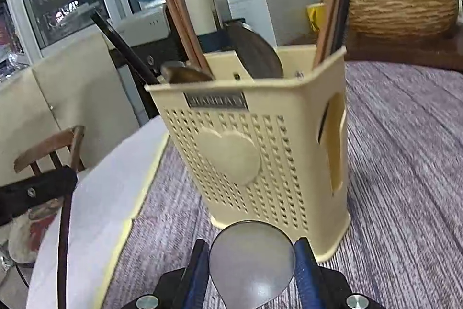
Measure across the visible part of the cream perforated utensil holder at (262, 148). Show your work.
Actual span ~ 13.3 cm
Edge pixels: (182, 157), (346, 152)
Span in pixels = sqrt((346 - 182)**2 + (157 - 152)**2) = 164 px
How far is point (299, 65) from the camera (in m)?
0.206
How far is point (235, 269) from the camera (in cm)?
11.5
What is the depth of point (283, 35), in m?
0.937
